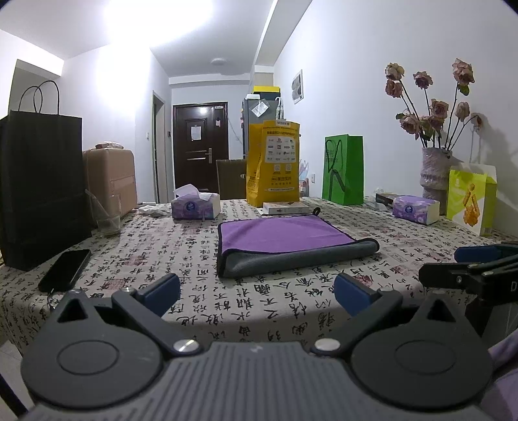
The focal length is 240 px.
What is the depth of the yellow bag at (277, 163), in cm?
90.8
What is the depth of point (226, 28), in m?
2.544
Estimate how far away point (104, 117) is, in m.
2.540
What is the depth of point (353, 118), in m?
1.475
